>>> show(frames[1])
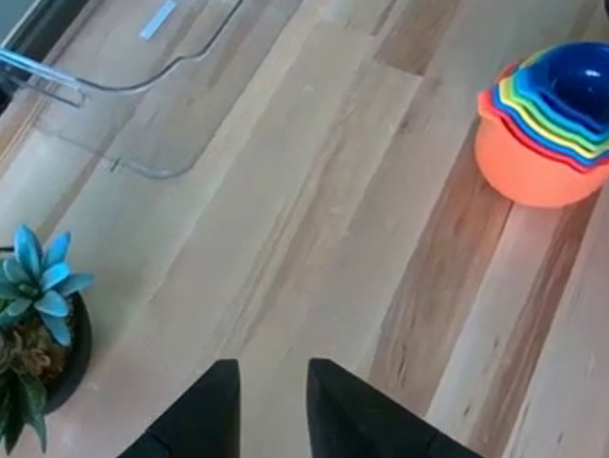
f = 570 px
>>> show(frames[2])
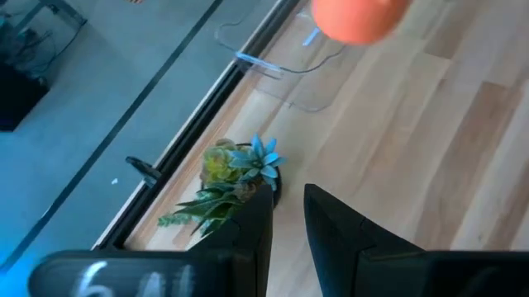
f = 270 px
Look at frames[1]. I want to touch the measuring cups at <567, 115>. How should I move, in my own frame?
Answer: right by 16.8 cm, up by 3.9 cm, forward by 21.4 cm
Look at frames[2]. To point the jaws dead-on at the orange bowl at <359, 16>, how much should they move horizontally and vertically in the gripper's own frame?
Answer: right by 6.2 cm, up by 8.3 cm
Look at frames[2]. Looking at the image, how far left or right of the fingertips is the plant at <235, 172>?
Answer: left by 4.5 cm
